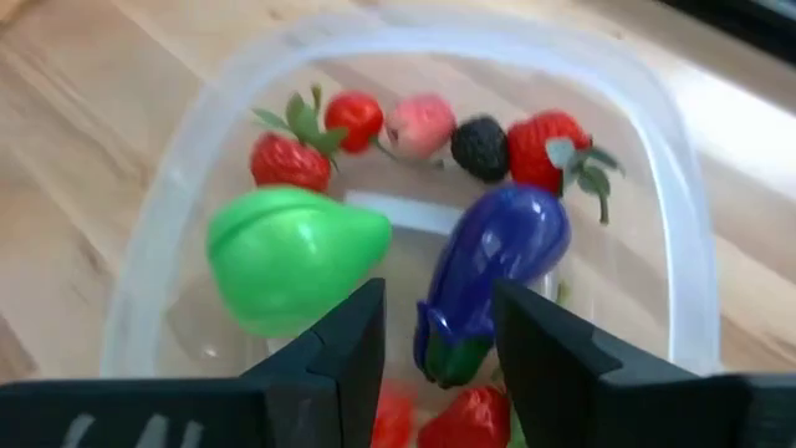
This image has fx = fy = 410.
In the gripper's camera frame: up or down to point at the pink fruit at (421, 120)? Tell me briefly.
Up, toward the pink fruit at (421, 120).
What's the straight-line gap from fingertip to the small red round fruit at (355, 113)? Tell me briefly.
9.2 centimetres away.
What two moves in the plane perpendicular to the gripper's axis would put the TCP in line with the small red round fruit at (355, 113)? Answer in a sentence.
Shift 3.1 centimetres to the left and 4.1 centimetres up.
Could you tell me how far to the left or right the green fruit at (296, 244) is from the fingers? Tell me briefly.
Best guess: 4.3 centimetres to the left.
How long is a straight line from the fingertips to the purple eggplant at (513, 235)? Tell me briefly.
Estimated at 3.3 centimetres.
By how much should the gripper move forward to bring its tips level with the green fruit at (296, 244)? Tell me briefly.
Still 1.5 centimetres.
